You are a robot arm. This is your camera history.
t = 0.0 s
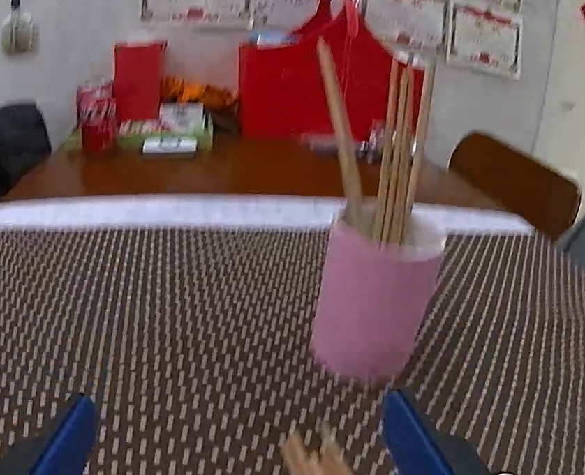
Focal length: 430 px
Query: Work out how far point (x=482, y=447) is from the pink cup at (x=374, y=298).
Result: 13.2 centimeters
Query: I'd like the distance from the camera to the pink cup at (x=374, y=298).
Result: 26.8 centimeters
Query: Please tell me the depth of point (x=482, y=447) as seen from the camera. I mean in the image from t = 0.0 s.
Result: 25.1 centimeters
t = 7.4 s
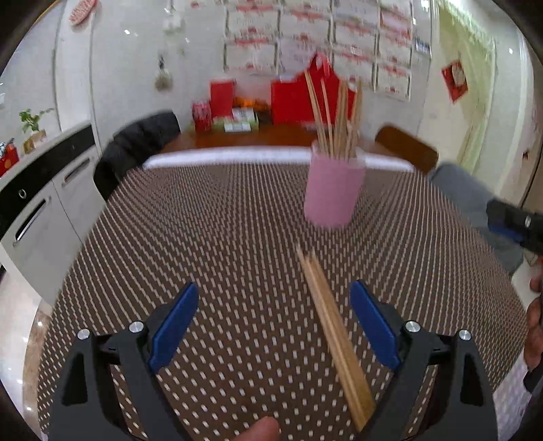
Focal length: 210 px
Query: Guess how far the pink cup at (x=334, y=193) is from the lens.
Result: 27.2 centimeters
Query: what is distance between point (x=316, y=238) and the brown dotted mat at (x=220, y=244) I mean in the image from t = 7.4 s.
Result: 13.2 centimeters
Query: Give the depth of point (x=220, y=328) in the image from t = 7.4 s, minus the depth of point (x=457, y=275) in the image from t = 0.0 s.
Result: -28.0 centimeters
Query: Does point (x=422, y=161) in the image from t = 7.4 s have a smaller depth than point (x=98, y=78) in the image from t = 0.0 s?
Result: yes
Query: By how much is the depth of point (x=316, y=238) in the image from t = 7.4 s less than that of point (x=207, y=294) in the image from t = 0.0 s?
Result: 7.8 centimeters
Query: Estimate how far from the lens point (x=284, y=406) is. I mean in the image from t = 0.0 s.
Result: 26.9 centimeters
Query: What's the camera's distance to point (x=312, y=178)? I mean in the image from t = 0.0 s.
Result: 69.4 centimeters
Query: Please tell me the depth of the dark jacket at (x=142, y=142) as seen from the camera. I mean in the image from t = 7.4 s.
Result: 54.7 centimeters
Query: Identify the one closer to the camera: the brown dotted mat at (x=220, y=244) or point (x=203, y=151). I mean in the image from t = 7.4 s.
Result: the brown dotted mat at (x=220, y=244)
